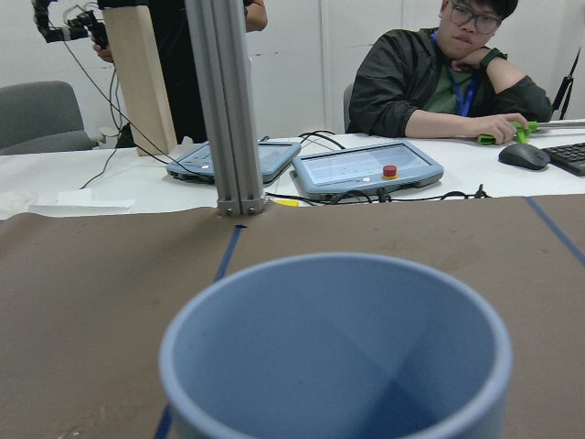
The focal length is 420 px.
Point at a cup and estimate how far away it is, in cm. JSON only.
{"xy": [433, 340], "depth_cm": 15.3}
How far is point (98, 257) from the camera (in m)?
0.547
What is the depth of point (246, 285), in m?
0.156
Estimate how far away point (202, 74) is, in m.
0.521
